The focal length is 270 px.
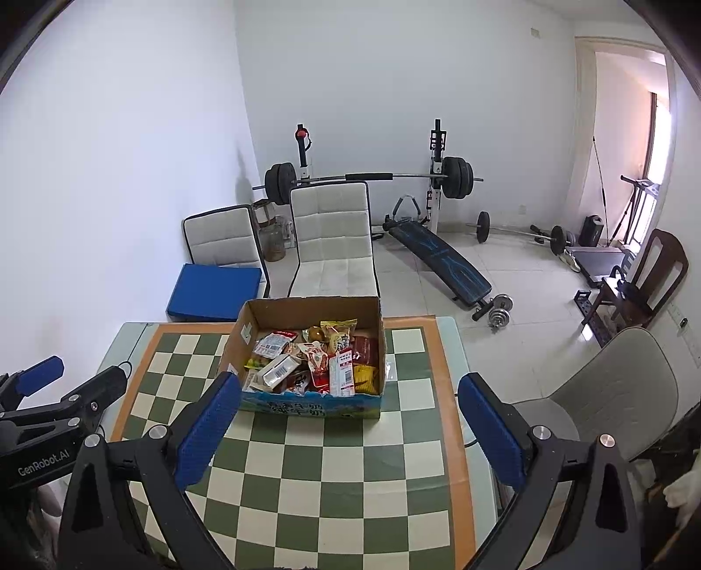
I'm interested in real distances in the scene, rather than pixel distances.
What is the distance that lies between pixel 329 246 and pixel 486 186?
182.6cm

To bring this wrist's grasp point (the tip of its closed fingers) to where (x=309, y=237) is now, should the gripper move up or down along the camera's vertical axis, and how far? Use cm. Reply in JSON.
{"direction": "up", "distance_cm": 34.2}

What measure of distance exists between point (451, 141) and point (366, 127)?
0.764 meters

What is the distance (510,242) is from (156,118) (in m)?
3.133

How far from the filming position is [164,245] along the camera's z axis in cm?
110.1

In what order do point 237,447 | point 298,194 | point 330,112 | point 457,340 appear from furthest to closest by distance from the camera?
point 330,112, point 298,194, point 457,340, point 237,447

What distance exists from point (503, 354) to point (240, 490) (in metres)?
1.625

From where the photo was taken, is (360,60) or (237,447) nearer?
(237,447)

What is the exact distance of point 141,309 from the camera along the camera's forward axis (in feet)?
3.077

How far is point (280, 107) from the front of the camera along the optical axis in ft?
5.985

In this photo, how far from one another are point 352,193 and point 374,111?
1105 millimetres

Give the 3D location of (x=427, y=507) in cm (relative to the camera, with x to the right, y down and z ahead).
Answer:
(15.2, 42.2, 38.5)

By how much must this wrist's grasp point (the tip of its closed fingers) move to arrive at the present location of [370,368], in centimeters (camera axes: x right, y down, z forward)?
(4.7, 14.2, 47.4)

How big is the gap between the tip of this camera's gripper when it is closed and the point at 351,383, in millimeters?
464

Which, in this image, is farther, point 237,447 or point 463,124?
point 463,124

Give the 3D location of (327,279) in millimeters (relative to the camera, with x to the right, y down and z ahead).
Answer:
(-123, -67, 1432)

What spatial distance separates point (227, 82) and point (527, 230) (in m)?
3.327

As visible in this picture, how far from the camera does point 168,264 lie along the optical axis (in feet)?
3.730

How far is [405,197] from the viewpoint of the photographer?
2438 millimetres

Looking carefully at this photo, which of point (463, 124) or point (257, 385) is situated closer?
point (257, 385)

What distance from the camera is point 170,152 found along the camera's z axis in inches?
40.25

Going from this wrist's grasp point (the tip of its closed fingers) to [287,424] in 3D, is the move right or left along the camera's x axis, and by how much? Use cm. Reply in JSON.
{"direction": "left", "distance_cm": 14.3}

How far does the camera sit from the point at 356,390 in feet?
1.874

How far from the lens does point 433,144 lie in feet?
6.387

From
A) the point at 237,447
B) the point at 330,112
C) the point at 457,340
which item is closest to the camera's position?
the point at 237,447

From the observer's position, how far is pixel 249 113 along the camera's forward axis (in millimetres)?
1832

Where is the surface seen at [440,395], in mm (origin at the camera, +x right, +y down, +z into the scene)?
(212, 244, 578)
